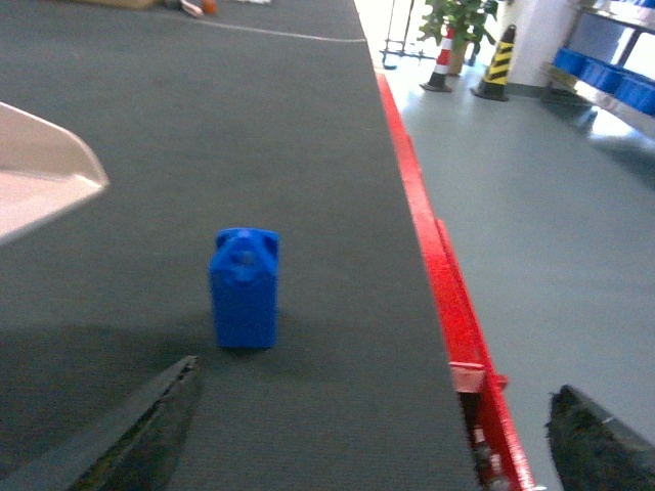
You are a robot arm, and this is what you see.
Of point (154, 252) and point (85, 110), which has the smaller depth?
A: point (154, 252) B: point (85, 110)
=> A: point (154, 252)
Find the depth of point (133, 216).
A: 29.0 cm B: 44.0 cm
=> B: 44.0 cm
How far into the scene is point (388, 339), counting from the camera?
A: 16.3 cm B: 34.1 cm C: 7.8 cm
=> B: 34.1 cm
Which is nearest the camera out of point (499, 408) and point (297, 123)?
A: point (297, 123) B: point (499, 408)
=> B: point (499, 408)
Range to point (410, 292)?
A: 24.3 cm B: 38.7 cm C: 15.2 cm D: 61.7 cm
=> B: 38.7 cm
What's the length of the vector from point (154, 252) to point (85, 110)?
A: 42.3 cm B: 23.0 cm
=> A: 42.3 cm
